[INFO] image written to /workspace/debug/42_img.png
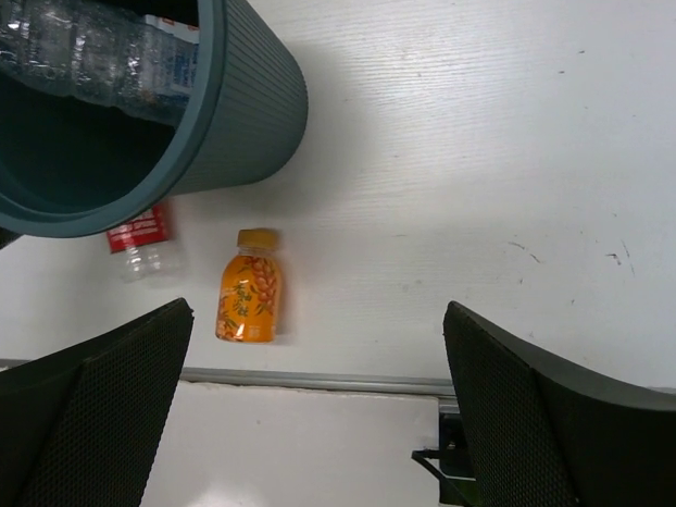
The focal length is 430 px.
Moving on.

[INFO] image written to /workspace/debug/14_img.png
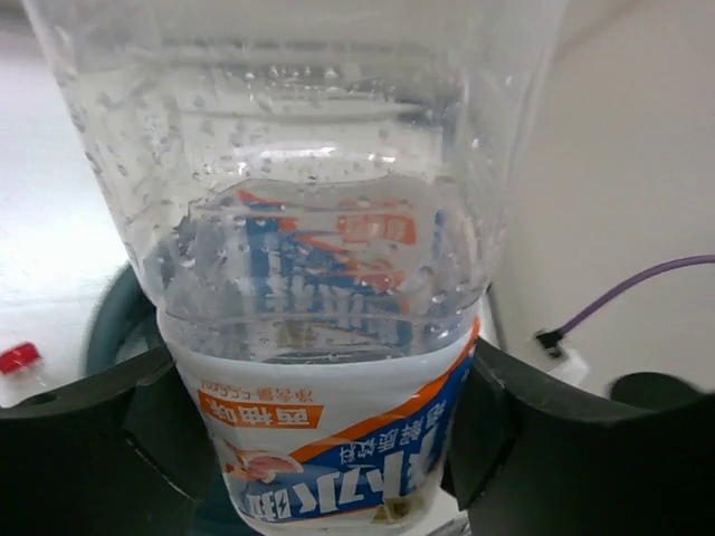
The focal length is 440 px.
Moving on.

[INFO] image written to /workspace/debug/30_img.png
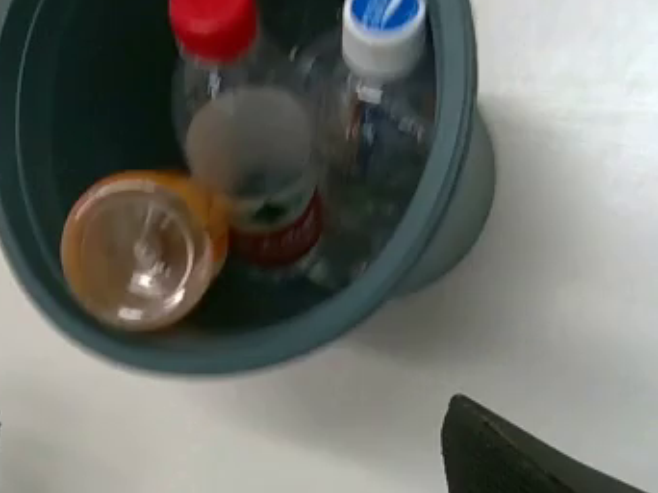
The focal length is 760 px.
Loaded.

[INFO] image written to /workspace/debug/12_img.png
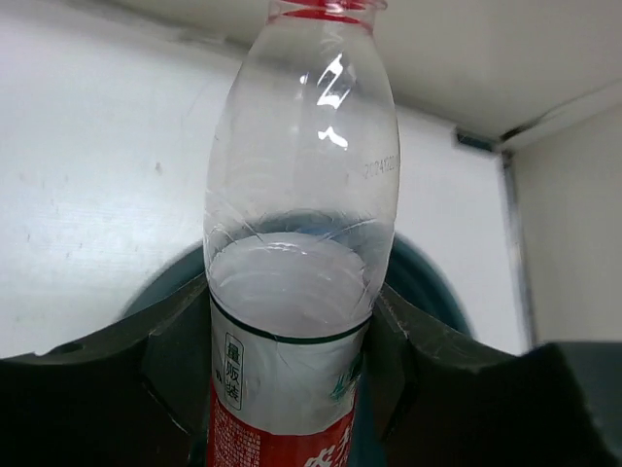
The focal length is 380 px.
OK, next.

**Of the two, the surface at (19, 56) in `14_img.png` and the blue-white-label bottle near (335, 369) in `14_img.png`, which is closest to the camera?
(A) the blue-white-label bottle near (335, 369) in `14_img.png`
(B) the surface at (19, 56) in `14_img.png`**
A

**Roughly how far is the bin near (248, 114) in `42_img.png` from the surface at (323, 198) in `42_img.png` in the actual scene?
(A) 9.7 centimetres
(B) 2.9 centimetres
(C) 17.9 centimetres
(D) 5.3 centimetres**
C

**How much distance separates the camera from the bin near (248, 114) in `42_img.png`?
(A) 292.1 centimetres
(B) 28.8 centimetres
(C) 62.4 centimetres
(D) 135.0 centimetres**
B

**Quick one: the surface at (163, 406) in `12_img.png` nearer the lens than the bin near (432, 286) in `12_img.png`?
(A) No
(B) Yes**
B

